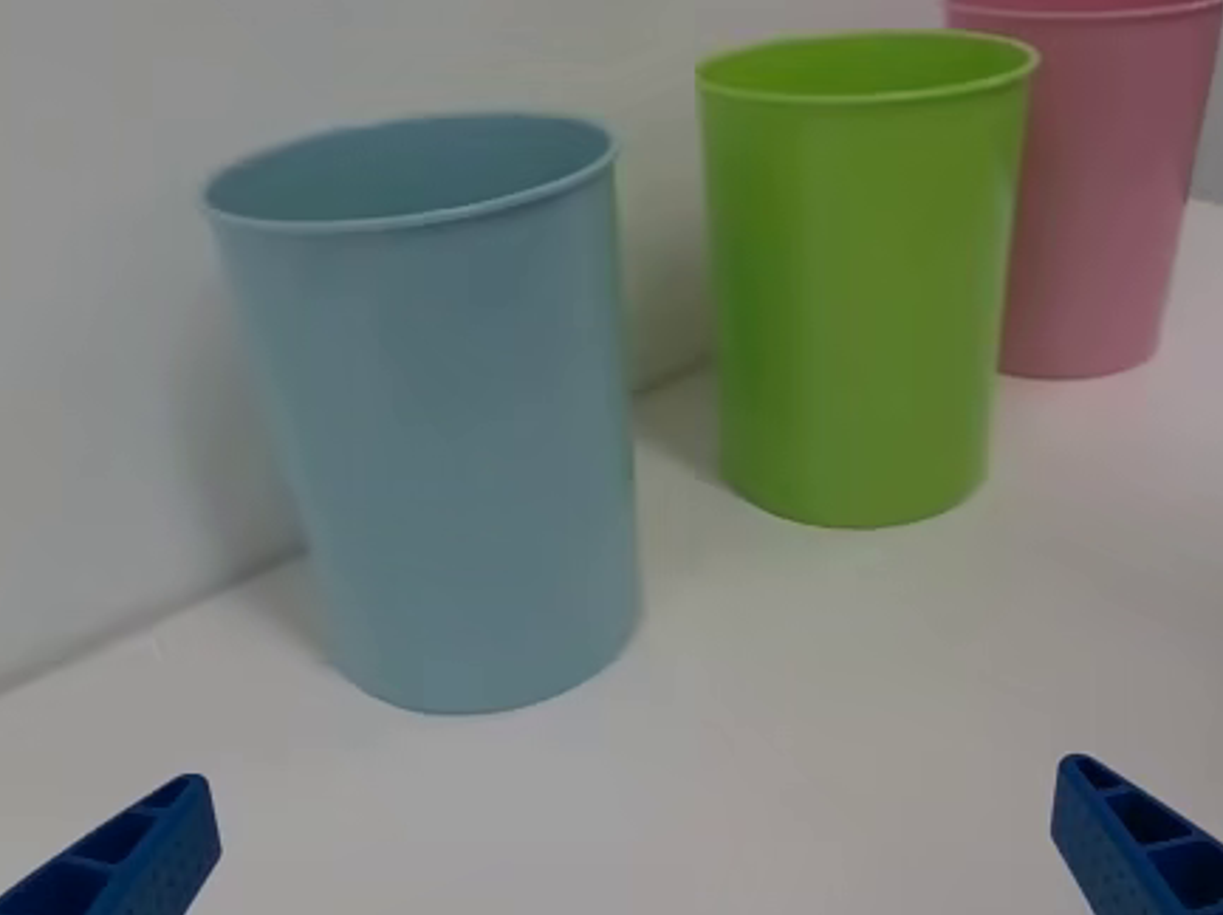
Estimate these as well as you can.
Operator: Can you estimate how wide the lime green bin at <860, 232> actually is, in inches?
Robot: 6 inches.
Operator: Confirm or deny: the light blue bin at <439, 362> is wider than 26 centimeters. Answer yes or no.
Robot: No.
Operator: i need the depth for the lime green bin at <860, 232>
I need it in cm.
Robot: 50 centimeters.
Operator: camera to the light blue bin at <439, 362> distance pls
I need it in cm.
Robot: 40 centimeters.
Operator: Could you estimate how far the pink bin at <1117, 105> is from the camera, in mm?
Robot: 616 millimeters.
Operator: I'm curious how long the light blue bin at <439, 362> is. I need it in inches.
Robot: 10 inches.
